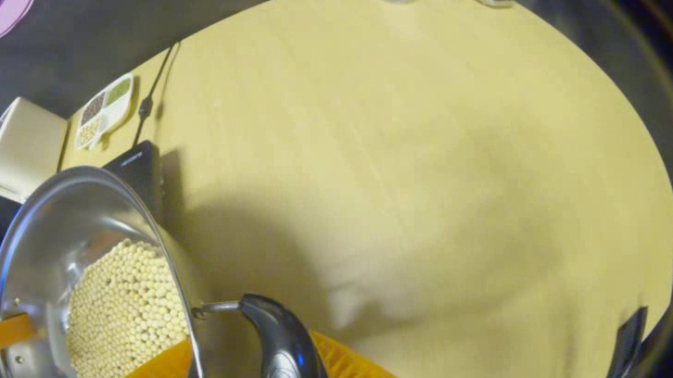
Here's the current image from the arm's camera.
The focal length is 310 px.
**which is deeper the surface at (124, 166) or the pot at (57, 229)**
the surface at (124, 166)

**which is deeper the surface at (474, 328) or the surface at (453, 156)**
the surface at (453, 156)

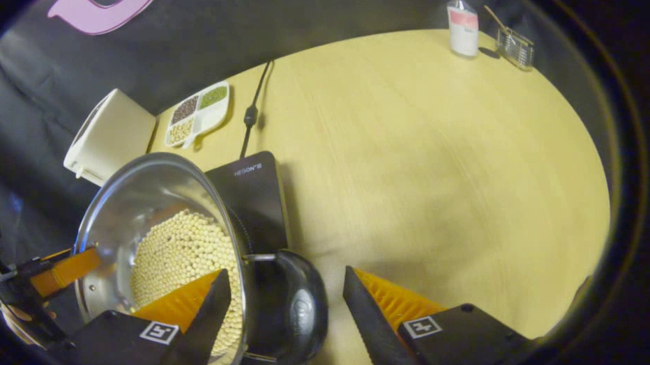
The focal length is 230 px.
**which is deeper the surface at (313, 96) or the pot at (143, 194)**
the surface at (313, 96)

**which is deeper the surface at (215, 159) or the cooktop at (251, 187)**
the surface at (215, 159)

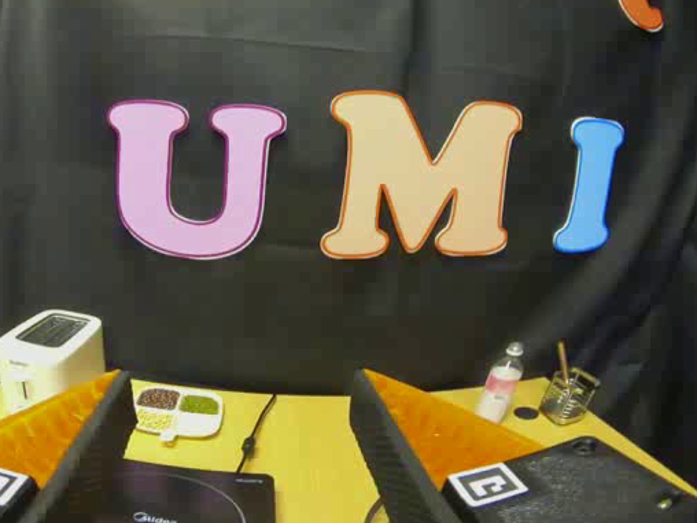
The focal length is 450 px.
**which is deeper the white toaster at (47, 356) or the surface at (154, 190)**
the surface at (154, 190)

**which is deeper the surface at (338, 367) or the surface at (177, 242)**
the surface at (338, 367)

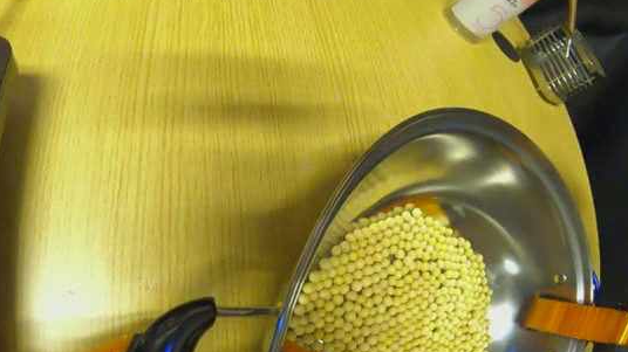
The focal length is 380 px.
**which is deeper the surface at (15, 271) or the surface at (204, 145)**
the surface at (204, 145)

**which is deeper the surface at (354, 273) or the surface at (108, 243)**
the surface at (354, 273)

